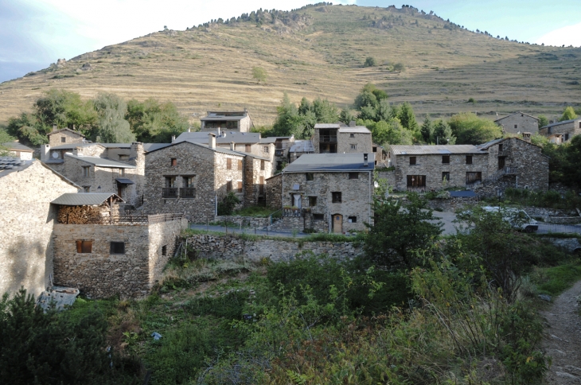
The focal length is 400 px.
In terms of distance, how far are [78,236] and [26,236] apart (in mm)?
2404

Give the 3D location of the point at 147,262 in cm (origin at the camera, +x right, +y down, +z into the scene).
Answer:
(-757, 373, 2134)

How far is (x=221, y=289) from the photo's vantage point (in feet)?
71.8

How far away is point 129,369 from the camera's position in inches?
612

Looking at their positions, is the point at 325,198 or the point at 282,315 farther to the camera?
the point at 325,198

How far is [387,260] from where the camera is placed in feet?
62.8

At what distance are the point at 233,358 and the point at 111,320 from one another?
370 inches

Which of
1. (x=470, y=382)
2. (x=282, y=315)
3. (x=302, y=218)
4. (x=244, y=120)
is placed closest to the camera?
(x=470, y=382)

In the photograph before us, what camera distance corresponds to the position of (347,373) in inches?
261

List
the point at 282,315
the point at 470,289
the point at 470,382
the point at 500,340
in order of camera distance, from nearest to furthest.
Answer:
1. the point at 470,382
2. the point at 500,340
3. the point at 470,289
4. the point at 282,315

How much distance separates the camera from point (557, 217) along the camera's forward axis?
30.0 meters

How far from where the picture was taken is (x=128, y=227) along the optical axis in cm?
2152

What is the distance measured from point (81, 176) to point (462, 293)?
33.8m

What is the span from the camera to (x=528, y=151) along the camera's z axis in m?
38.6

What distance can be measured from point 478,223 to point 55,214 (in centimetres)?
2117

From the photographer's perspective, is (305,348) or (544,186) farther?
(544,186)

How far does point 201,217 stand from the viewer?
32.2 metres

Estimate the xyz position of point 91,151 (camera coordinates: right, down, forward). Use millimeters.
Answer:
(-20975, -4329, 42562)

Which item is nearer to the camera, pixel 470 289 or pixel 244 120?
pixel 470 289

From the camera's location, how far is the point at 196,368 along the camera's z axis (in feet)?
45.9

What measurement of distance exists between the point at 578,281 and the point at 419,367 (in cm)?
1463

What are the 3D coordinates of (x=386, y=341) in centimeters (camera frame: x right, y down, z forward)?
(206, 321, 866)

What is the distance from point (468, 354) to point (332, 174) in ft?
76.4
